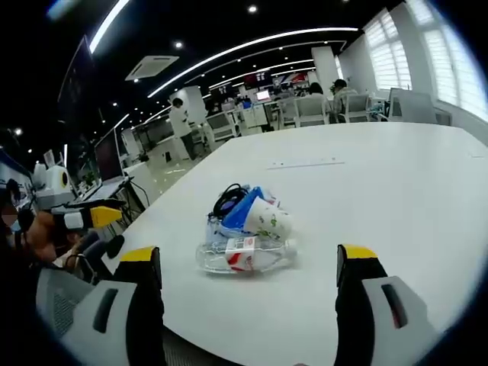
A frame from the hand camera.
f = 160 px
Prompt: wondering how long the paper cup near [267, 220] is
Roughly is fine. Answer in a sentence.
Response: Taking its longest dimension, the paper cup near [267, 220] measures about 3 inches.

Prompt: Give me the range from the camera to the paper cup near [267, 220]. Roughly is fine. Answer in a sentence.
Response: Along the camera's viewing axis, the paper cup near [267, 220] is 11 inches out.

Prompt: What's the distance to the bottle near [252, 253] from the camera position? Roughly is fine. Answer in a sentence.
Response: The camera depth at the bottle near [252, 253] is 9 inches.

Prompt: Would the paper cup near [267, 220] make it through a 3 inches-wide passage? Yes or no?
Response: Yes

